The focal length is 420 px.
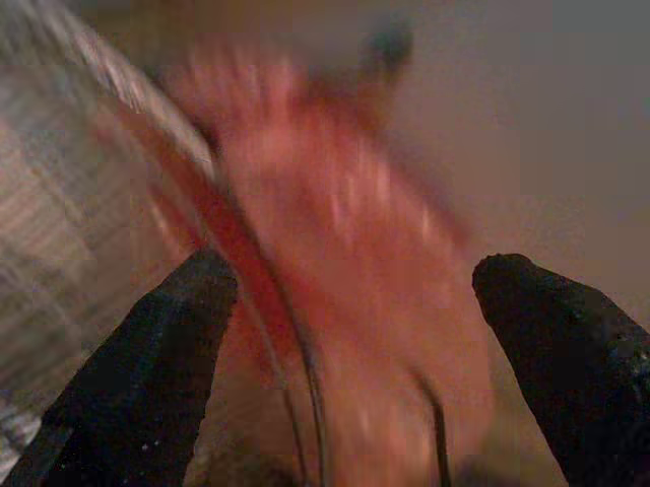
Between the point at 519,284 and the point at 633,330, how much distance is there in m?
0.025

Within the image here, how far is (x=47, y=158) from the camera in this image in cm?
23.1

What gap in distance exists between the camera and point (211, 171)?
221 mm

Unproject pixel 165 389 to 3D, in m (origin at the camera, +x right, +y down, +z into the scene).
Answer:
(-0.026, 0.023, 0.066)

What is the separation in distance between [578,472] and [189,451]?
6.6 cm

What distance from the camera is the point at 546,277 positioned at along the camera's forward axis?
0.082 meters

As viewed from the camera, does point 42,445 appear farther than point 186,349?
No

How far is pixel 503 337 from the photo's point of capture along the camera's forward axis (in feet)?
0.304

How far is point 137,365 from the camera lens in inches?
2.49

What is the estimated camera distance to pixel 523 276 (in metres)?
0.088

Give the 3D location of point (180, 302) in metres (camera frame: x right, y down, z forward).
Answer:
(-0.027, 0.010, 0.077)

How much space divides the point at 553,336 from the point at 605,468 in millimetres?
21

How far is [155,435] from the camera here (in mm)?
65

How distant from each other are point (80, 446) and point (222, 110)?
195 millimetres

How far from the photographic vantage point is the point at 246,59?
221mm

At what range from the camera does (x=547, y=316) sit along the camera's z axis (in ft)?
0.249

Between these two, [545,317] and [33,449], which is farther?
[545,317]

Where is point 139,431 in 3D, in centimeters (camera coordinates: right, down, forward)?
(-2.8, 2.7, 6.1)

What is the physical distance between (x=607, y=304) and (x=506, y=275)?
2.6cm

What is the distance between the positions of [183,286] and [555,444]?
75mm
